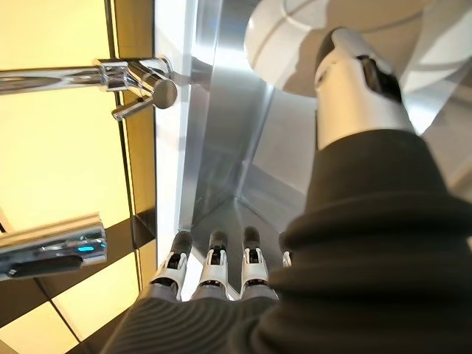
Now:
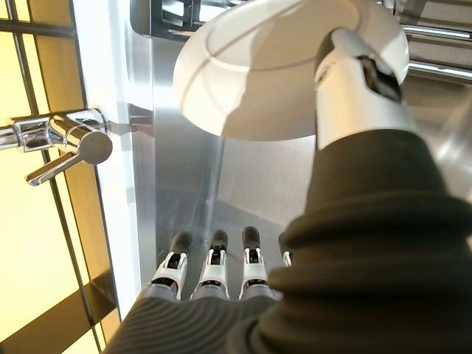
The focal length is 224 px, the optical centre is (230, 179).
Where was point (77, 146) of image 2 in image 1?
[151, 91]
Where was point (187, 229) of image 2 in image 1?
[222, 185]
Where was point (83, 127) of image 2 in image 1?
[155, 74]
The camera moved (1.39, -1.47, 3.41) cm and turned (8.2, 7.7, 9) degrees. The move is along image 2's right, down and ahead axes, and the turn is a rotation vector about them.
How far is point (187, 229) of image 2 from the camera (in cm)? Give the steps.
In image 1: (222, 185)
Lens distortion: small
Corrected for the turn = (222, 185) rotated by (-8.2, -7.7, -9) degrees = (195, 221)
Shift in x = 195 - 187 = 8 px, too small to triangulate
Estimated depth: about 52.8 cm
